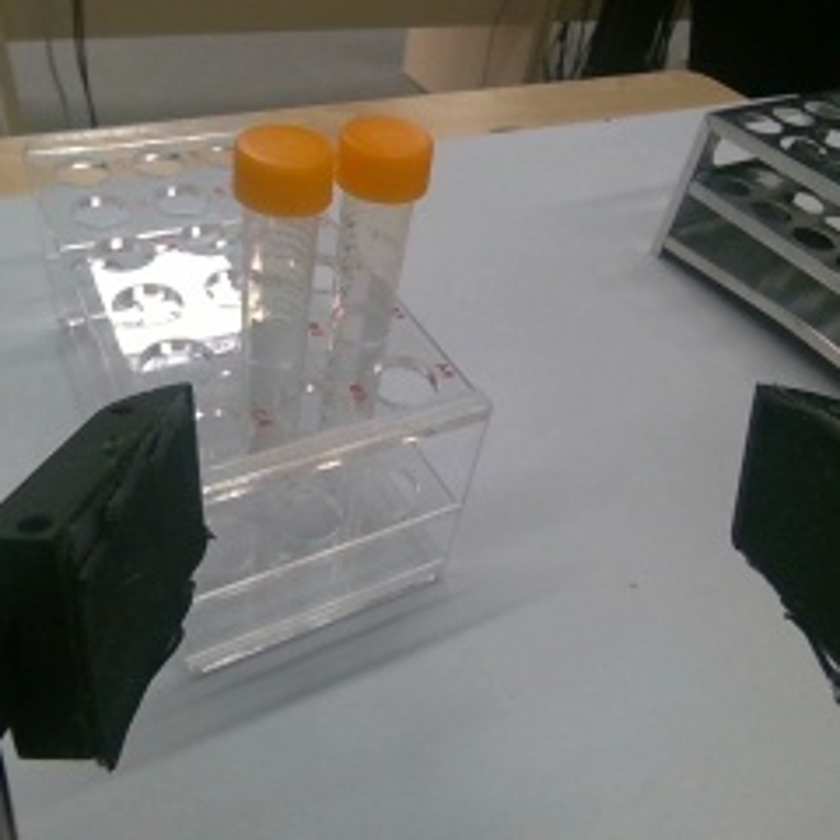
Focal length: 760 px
Question: Which way must the orange cap @ (281,155) move to be centred horizontally in the photo, right or left?
Answer: Right.

Question: Is the orange cap @ (281,155) under 30 mm wide? Reply YES or NO.
Answer: YES.

